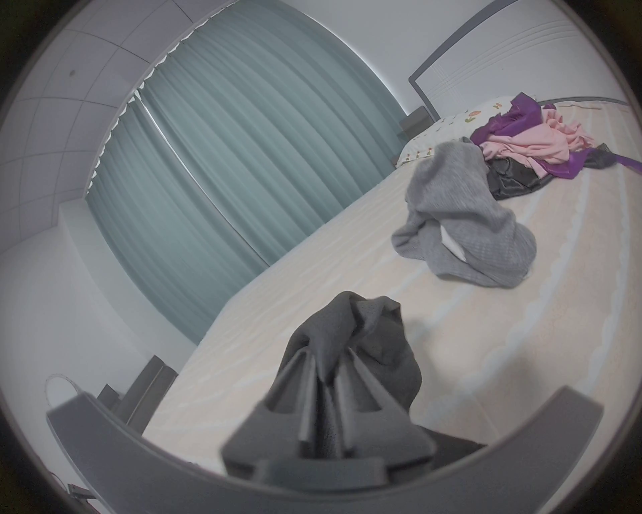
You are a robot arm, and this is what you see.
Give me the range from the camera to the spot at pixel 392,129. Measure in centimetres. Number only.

115.6

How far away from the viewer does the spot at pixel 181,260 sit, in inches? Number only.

56.2

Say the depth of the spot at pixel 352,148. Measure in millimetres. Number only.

1173

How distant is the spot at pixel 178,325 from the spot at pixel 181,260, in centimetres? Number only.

97.1

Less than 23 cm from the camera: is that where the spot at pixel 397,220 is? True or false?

false

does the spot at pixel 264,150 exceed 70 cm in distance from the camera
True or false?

true

